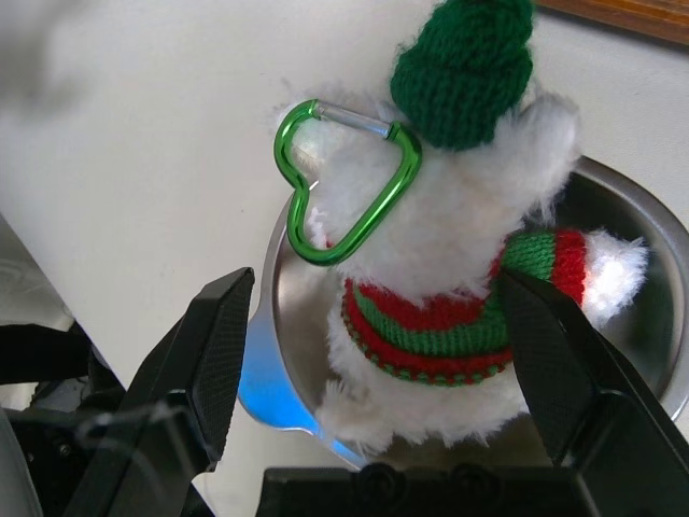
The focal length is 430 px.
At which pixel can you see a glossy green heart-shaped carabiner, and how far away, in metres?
(341, 183), 0.108 metres

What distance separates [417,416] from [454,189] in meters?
0.074

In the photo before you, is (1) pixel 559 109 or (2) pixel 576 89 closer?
(1) pixel 559 109

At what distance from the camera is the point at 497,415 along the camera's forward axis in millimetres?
122

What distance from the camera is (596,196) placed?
0.392ft

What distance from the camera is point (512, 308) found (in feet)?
0.307

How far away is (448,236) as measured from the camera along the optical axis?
0.101m

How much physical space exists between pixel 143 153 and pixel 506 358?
284 mm

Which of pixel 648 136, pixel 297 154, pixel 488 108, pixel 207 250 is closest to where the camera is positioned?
pixel 488 108

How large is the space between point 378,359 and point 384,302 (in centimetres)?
2.0

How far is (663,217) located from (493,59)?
0.072 metres

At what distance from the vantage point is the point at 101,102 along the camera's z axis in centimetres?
32.8

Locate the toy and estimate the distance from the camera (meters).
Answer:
(452, 291), 0.111 meters

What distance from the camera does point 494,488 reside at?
6.0 centimetres

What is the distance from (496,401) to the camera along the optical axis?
12.1cm

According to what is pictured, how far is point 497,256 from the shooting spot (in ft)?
0.349

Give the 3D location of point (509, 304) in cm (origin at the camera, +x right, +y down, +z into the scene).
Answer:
(3.8, 1.1, 9.4)

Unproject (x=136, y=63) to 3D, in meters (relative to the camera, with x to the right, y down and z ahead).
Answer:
(-0.152, -0.145, 0.317)

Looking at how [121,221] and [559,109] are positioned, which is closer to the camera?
[559,109]
